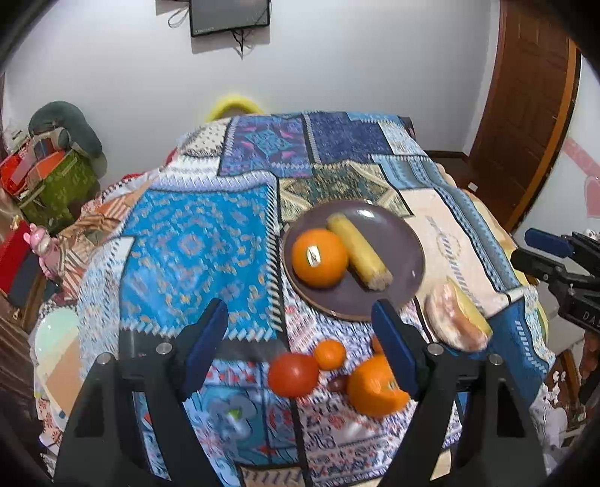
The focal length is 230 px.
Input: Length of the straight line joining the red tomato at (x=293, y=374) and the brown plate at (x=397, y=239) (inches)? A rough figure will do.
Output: about 9 inches
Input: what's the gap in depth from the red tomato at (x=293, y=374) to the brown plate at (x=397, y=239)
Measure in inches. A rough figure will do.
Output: about 5 inches
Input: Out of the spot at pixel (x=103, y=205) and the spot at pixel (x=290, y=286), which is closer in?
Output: the spot at pixel (x=290, y=286)
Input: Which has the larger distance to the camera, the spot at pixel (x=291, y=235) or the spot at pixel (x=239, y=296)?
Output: the spot at pixel (x=291, y=235)
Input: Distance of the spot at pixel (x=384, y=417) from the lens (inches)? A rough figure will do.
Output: about 7 inches
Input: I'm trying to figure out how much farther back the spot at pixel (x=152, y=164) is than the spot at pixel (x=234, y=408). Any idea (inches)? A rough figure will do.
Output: about 39 inches
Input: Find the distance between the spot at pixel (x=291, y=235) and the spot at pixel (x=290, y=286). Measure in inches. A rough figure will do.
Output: about 3 inches
